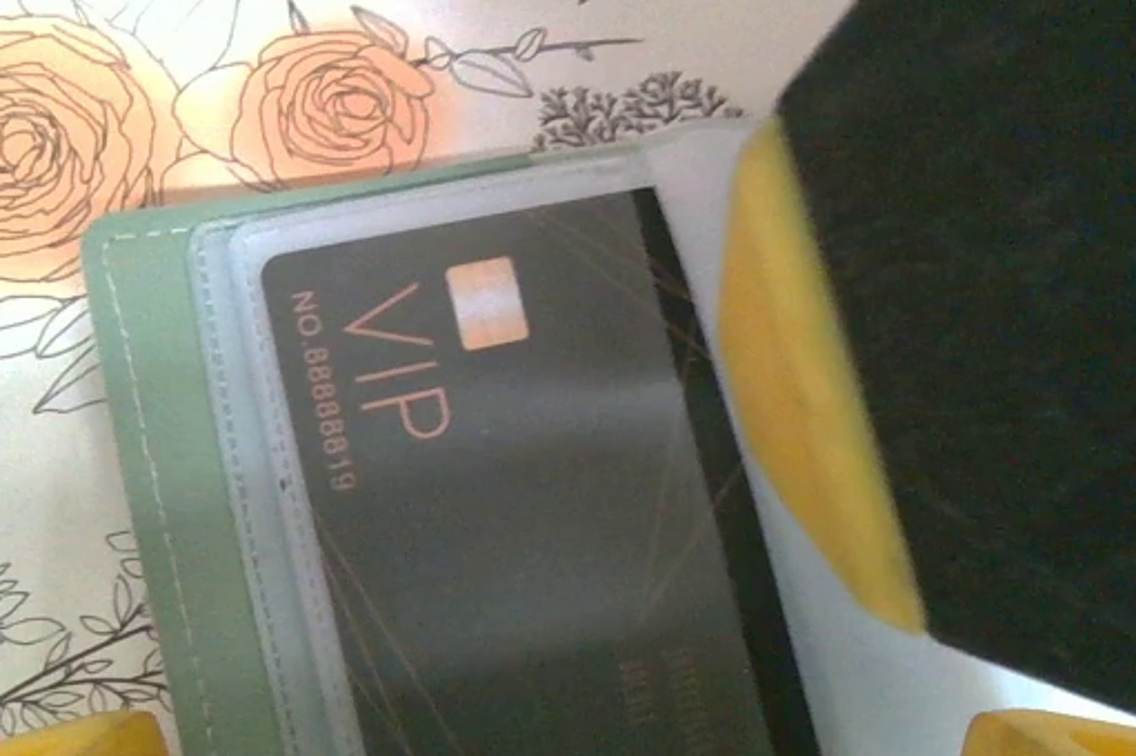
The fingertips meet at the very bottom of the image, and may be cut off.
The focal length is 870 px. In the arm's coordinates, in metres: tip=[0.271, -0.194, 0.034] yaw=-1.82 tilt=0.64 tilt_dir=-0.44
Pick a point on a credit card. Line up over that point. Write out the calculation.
Credit card: at (530, 628)
Going straight down, the gripper lands at: (584, 728)
Offset right in the image ≈ -0.006 m
Offset up in the image ≈ 0.012 m
Image right, in the arm's axes = (cos(yaw), sin(yaw)) = (cos(-1.82), sin(-1.82)) = (-0.247, -0.969)
Image up, in the arm's axes = (-sin(yaw), cos(yaw)) = (0.969, -0.247)
Move = offset right × image right + offset up × image up = -0.006 × (-0.247, -0.969) + 0.012 × (0.969, -0.247) = (0.013, 0.003) m
Goal = tip + move = (0.271, -0.194) + (0.013, 0.003) = (0.284, -0.191) m
Distance to move = √(0.013² + 0.003²) = 0.013 m
Lined up already (within 0.02 m)? 0.013 < 0.02, so yes
